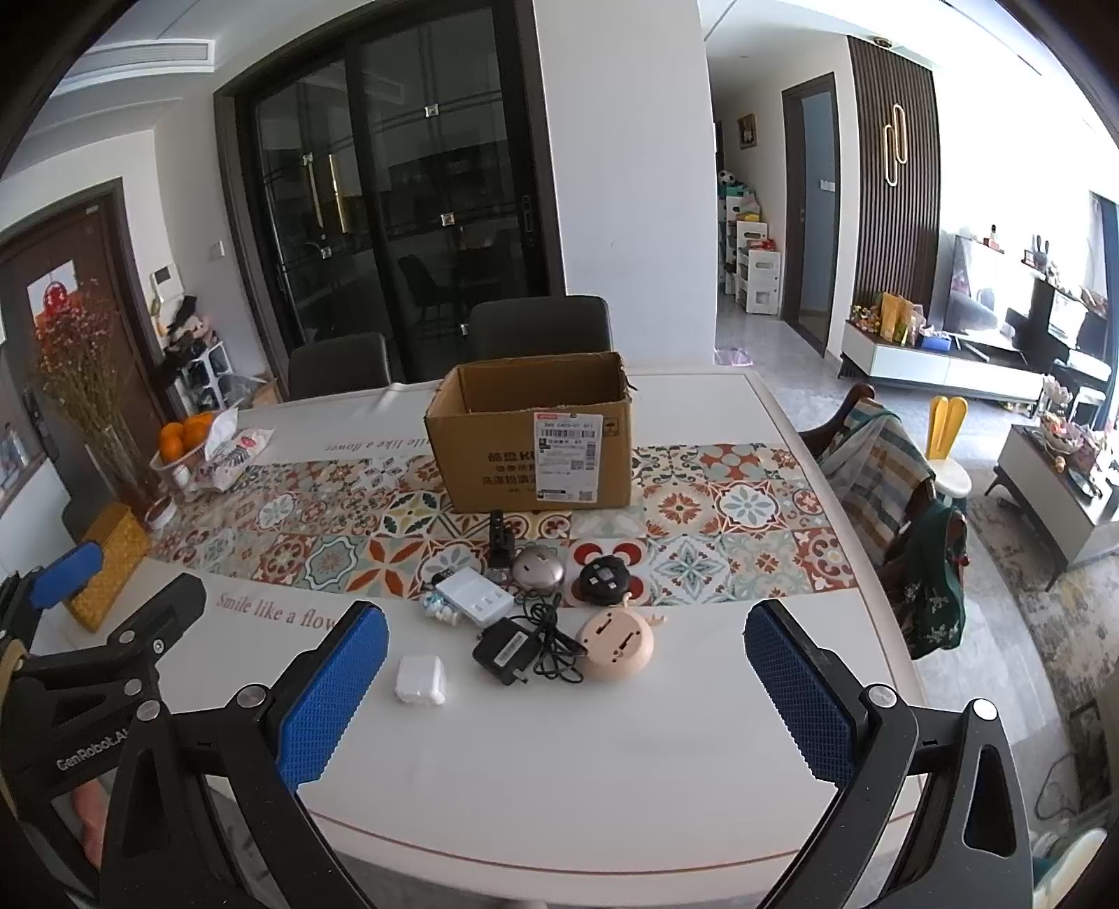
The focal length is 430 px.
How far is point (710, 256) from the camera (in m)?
1.41
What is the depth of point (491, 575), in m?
0.46
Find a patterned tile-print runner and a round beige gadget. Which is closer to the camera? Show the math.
Patterned tile-print runner: at (315, 553), depth ≈ 52.4 cm
Round beige gadget: at (616, 644), depth ≈ 35.5 cm
Comparison: 35.5 < 52.4
Answer: round beige gadget
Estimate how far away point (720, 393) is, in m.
0.76
